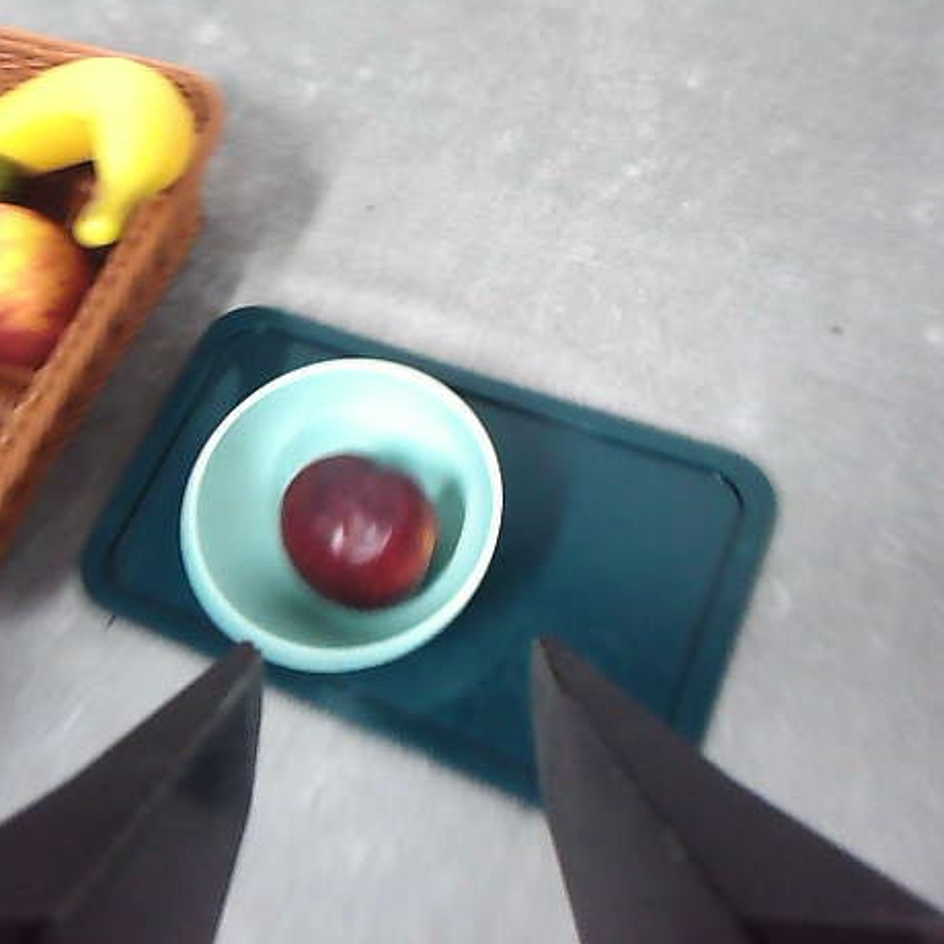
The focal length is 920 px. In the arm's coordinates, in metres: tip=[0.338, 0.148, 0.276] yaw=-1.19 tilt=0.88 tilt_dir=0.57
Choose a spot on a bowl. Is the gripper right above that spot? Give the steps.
Bowl: pixel (378, 409)
Where the gripper would land: (538, 847)
Offset right in the image ≈ -0.050 m
Offset up in the image ≈ 0.160 m
Image right, in the arm's axes = (cos(yaw), sin(yaw)) = (cos(-1.19), sin(-1.19)) = (0.372, -0.928)
Image up, in the arm's axes = (-sin(yaw), cos(yaw)) = (0.928, 0.372)
Move = offset right · image right + offset up · image up = -0.050 · (0.372, -0.928) + 0.160 · (0.928, 0.372) = (0.130, 0.106) m
Goal = tip + move = (0.338, 0.148) + (0.130, 0.106) = (0.468, 0.254) m
Distance to move = √(0.130² + 0.106²) = 0.168 m
Lined up (within 0.02 m)? 0.168 ≥ 0.02, so no
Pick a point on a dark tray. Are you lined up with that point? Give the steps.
Dark tray: pixel (637, 528)
Where the gripper would land: (538, 847)
Offset right in the image ≈ 0.049 m
Offset up in the image ≈ 0.118 m
Image right, in the arm's axes = (cos(yaw), sin(yaw)) = (cos(-1.19), sin(-1.19)) = (0.372, -0.928)
Image up, in the arm's axes = (-sin(yaw), cos(yaw)) = (0.928, 0.372)
Move = offset right · image right + offset up · image up = 0.049 · (0.372, -0.928) + 0.118 · (0.928, 0.372) = (0.128, -0.002) m
Goal = tip + move = (0.338, 0.148) + (0.128, -0.002) = (0.466, 0.146) m
Distance to move = √(0.128² + (-0.002)²) = 0.128 m
Lined up (within 0.02 m)? 0.128 ≥ 0.02, so no
